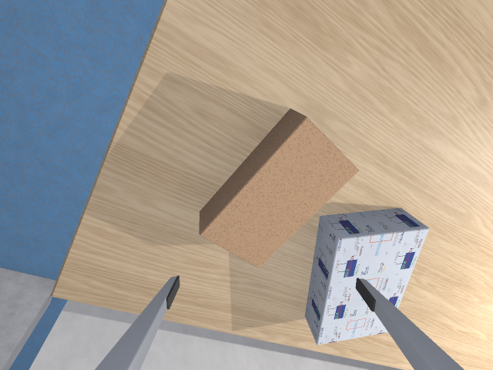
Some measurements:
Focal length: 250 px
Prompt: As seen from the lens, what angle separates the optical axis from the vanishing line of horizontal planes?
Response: 62°

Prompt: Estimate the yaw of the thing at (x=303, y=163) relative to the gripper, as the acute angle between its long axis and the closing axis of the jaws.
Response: 49°

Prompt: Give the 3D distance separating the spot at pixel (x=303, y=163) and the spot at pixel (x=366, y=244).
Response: 11.1 centimetres

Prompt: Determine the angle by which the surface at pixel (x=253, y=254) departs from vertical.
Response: 90°

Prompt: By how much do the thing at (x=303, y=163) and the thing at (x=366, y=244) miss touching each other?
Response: 3.7 centimetres

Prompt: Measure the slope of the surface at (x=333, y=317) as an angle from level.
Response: 0°

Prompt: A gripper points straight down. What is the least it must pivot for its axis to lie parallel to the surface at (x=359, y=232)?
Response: 1°

